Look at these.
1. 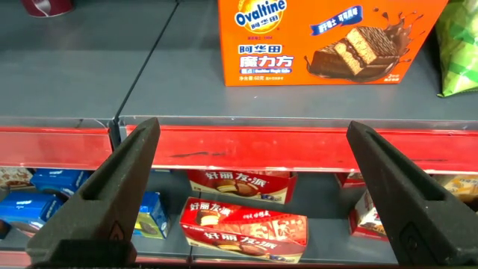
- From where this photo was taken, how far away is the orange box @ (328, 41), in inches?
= 8.4
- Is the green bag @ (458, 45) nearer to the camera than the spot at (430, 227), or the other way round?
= spot at (430, 227)
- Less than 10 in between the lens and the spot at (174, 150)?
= Yep
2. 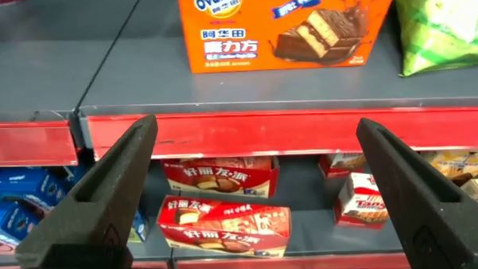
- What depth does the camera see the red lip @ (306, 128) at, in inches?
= 9.0
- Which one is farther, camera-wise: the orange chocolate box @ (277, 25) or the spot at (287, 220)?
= spot at (287, 220)
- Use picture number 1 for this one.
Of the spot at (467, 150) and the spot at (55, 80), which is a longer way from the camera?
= spot at (55, 80)
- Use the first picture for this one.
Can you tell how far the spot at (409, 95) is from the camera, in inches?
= 9.2
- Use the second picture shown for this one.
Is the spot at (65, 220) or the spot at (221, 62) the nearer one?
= spot at (65, 220)
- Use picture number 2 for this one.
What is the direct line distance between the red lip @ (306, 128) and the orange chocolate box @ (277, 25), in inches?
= 3.7
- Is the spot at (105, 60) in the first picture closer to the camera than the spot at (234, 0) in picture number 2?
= Nope
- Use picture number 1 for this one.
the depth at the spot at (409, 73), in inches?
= 10.1
